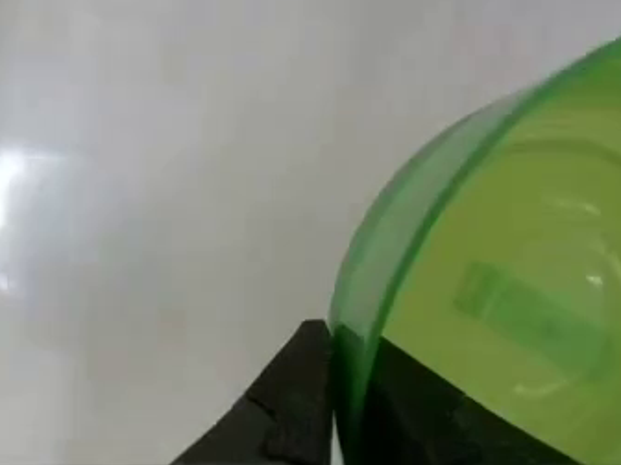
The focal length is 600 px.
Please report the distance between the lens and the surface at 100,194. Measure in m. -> 0.213
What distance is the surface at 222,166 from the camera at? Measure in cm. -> 22.5
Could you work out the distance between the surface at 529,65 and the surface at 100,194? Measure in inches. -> 7.3
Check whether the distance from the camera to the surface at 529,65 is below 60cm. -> yes
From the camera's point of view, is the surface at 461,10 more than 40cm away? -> no
